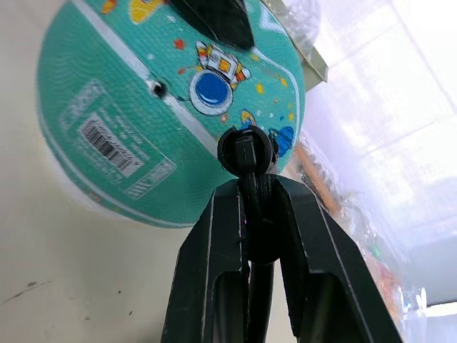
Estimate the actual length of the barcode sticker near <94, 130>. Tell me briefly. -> Looks like 0.031 m.
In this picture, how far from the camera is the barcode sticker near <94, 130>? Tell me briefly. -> I'd estimate 0.124 m.
